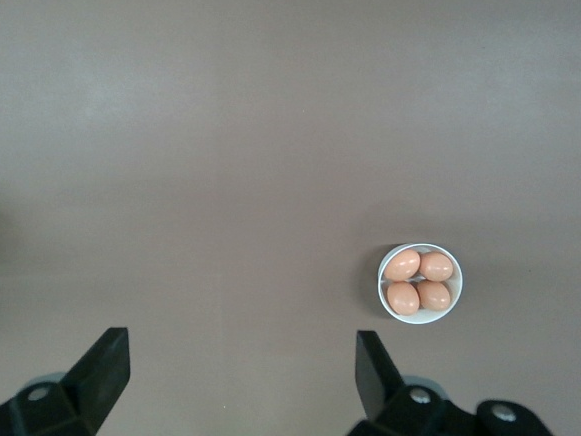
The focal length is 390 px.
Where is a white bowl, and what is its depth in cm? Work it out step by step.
Location: (425, 316)
Edge pixels: (378, 283), (462, 283)
Apparent size = 462 − 378 = 84 px
Actual size ≈ 11.6 cm
Distance from the camera = focal length × actual size ÷ apparent size = 390 × 11.6 ÷ 84 = 53.9 cm
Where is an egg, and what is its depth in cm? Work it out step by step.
Location: (403, 265)
Edge pixels: (390, 279), (417, 252)
Apparent size = √((417 − 390)² + (279 − 252)²) = 38 px
Actual size ≈ 5.5 cm
Distance from the camera = focal length × actual size ÷ apparent size = 390 × 5.5 ÷ 38 = 56.4 cm
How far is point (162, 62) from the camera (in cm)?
54.6
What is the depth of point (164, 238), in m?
0.58
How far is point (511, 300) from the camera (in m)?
0.59
